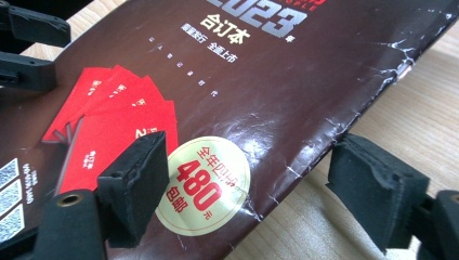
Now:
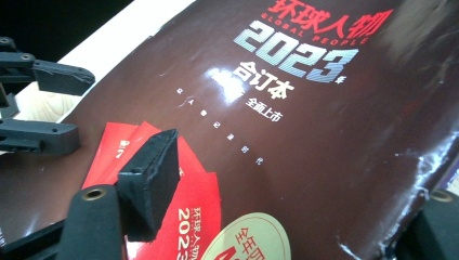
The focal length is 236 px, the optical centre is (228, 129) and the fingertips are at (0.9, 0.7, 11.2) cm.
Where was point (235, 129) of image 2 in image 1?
[195, 67]
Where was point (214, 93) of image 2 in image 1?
[181, 40]
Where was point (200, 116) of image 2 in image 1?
[166, 58]
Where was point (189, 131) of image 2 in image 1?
[155, 70]
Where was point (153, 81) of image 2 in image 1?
[129, 33]
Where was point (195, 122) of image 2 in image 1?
[161, 63]
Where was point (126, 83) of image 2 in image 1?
[105, 36]
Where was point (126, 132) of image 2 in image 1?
[99, 74]
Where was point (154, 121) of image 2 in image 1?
[125, 64]
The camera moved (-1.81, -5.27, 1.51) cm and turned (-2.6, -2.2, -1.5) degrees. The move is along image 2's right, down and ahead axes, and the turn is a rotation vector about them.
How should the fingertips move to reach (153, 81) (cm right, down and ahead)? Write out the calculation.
Match in image 1: (129, 33)
Lens distortion: small
Without the rotation = (129, 33) rotated by (2.6, 2.2, 1.5) degrees = (140, 19)
Parallax in y = 19 - 81 = -62 px
Pixels from centre = 19 - 129 = -110 px
Depth = (focal length × move down - pixels from centre × move ahead) / parallax = (236 × (-5.27) - (-110) × 1.51) / (-62) = (-1243.72 - (-166.1)) / (-62) = -1077.62 / (-62) = 17.4 cm
Right of the camera = (x - centre x) × depth / focal length = (153 - 228) × 17.4 / 236 = -5.5 cm
Down from the camera = (y - centre y) × depth / focal length = (81 - 129) × 17.4 / 236 = -3.5 cm
From the fingertips = (right, down, depth) - fingertips = (-5.5, -3.5, 17.4) - (0.9, 0.7, 11.2) = (-6.4, -4.2, 6.2) cm
If I closed now, would that point be between the fingertips? no
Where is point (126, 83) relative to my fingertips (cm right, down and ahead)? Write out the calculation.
Match in image 1: (105, 36)
Lens distortion: small
Without the rotation = (105, 36) rotated by (2.6, 2.2, 1.5) degrees = (117, 22)
Parallax in y = 22 - 83 = -61 px
Pixels from centre = 22 - 129 = -107 px
Depth = (focal length × move down - pixels from centre × move ahead) / parallax = (236 × (-5.27) - (-107) × 1.51) / (-61) = (-1243.72 - (-161.57)) / (-61) = -1082.15 / (-61) = 17.7 cm
Right of the camera = (x - centre x) × depth / focal length = (126 - 228) × 17.7 / 236 = -7.6 cm
Down from the camera = (y - centre y) × depth / focal length = (83 - 129) × 17.7 / 236 = -3.4 cm
From the fingertips = (right, down, depth) - fingertips = (-7.6, -3.4, 17.7) - (0.9, 0.7, 11.2) = (-8.5, -4.1, 6.5) cm
If I closed now, would that point be between the fingertips? no
